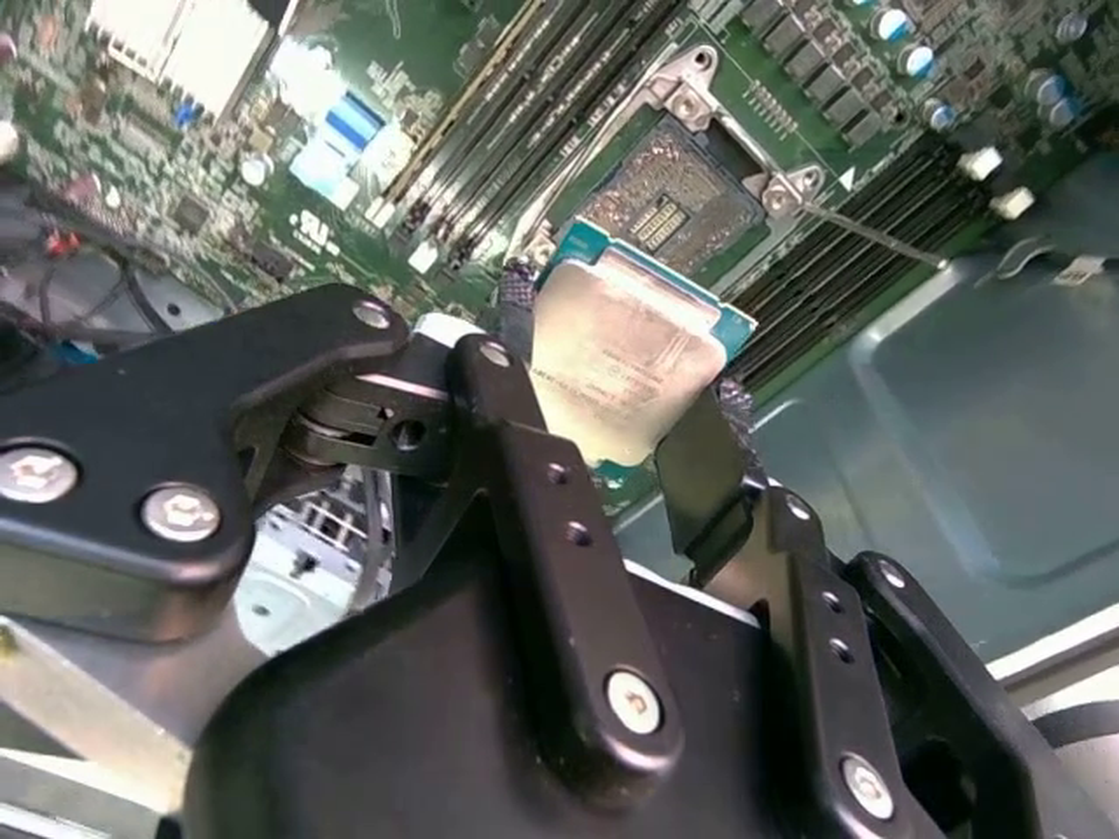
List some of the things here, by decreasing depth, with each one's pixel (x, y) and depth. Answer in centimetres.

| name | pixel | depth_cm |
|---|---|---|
| metal CPU socket | [681, 198] | 24.4 |
| green motherboard | [413, 154] | 23.9 |
| blue-topped capacitor | [1063, 112] | 22.2 |
| blue-topped capacitor | [936, 112] | 22.0 |
| blue-topped capacitor | [1046, 88] | 21.9 |
| silver heatsink | [205, 49] | 21.7 |
| blue-topped capacitor | [915, 60] | 21.3 |

